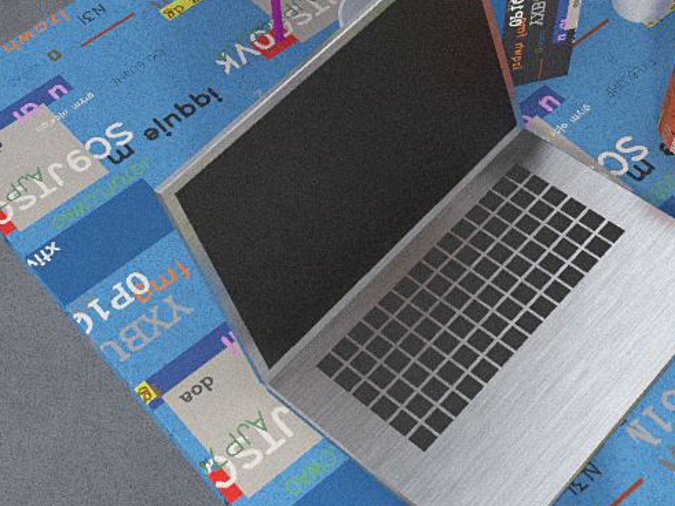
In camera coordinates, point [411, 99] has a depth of 94.6 cm.
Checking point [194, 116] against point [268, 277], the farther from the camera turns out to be point [194, 116].
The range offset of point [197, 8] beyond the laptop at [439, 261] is 18.9 cm.
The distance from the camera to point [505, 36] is 104.0 cm.
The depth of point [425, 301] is 96.6 cm.
